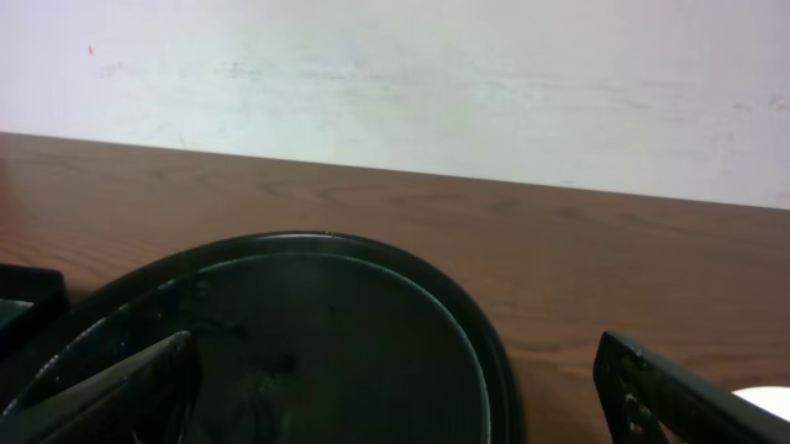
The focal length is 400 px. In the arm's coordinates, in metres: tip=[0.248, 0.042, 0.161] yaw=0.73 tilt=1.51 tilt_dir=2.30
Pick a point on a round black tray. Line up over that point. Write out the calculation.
Round black tray: at (352, 353)
Going straight down, the gripper lands: below the image
Gap right in the image ≈ -0.036 m
Gap up in the image ≈ 0.157 m
Image right, in the arm's axes = (cos(yaw), sin(yaw)) = (cos(0.73), sin(0.73)) = (0.745, 0.667)
Image up, in the arm's axes = (-sin(yaw), cos(yaw)) = (-0.667, 0.745)
Move = gap right × image right + gap up × image up = -0.036 × (0.745, 0.667) + 0.157 × (-0.667, 0.745) = (-0.132, 0.093) m
Goal = tip + move = (0.248, 0.042) + (-0.132, 0.093) = (0.116, 0.135) m
Length of the move = √((-0.132)² + 0.093²) = 0.161 m
Already lined up (within 0.02 m)? 0.161 ≥ 0.02, so no
